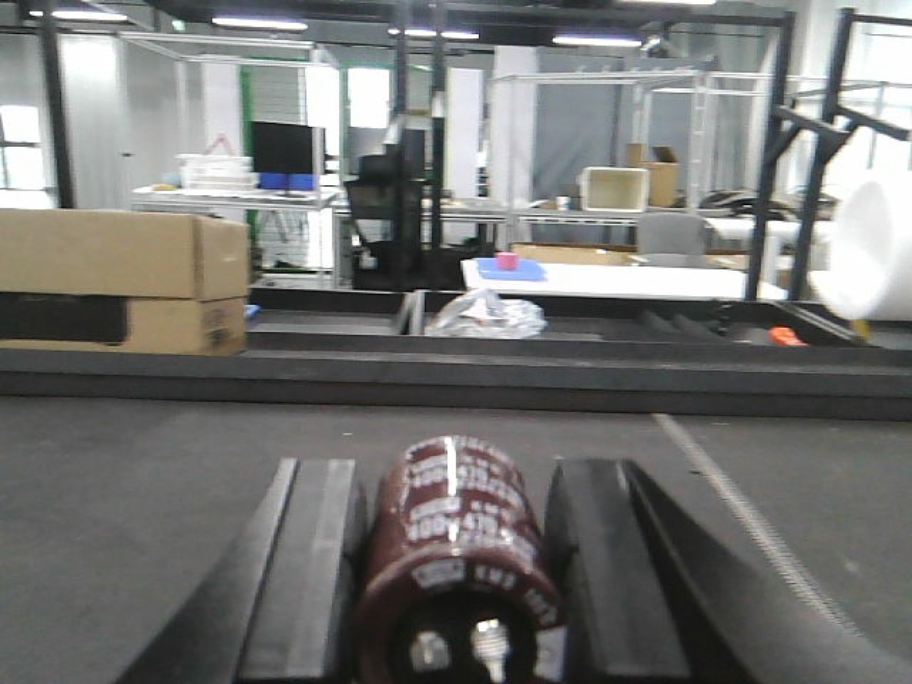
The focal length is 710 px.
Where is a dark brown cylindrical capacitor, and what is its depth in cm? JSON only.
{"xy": [460, 604], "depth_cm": 9.5}
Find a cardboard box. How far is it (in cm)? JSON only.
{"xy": [106, 281], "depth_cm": 97.5}
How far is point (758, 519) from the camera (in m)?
0.80
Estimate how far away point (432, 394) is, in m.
1.10
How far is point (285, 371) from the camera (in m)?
1.08
